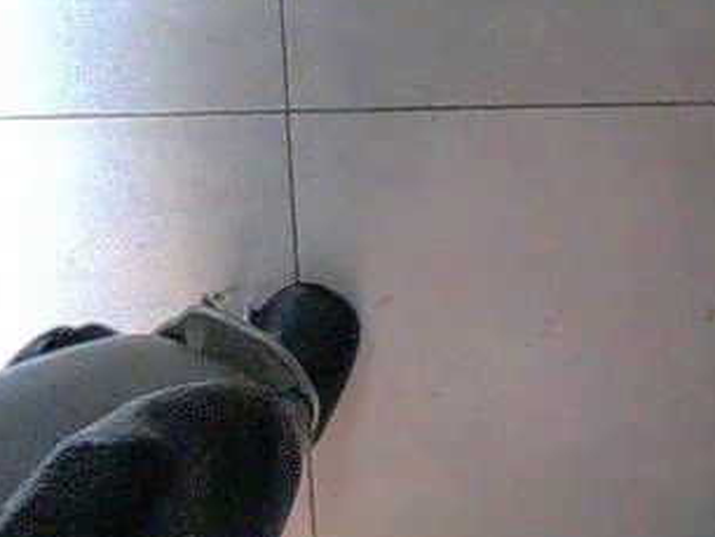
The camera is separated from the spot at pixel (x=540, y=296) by 607mm.
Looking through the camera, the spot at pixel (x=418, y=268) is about 612mm away.
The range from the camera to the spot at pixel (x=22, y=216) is 628mm.
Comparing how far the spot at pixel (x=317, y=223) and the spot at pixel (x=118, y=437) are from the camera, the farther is the spot at pixel (x=317, y=223).
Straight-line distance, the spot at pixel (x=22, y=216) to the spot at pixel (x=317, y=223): 179mm.
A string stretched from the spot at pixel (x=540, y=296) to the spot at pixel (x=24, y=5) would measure 358mm.
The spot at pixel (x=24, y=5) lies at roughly 626mm from the camera.
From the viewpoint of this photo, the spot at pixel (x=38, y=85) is 626mm away.
